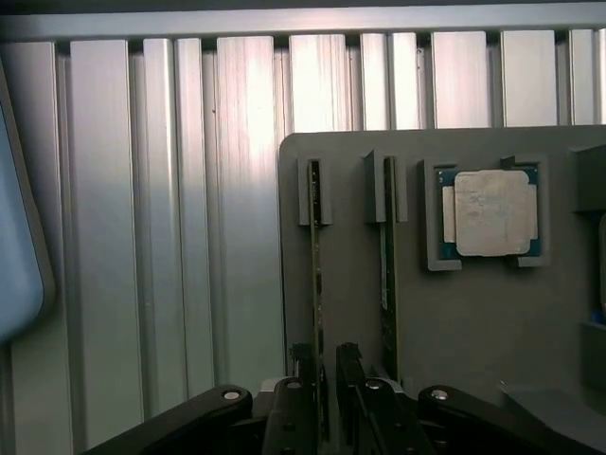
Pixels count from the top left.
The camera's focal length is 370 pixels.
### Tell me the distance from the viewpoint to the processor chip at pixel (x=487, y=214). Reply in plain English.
Its depth is about 18.7 cm.

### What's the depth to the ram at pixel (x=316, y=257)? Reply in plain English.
Maybe 18.7 cm.

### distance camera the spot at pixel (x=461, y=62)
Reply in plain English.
That's 20.8 cm.

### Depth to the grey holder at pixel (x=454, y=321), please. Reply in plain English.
20.0 cm.

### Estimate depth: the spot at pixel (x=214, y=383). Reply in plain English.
20.5 cm.

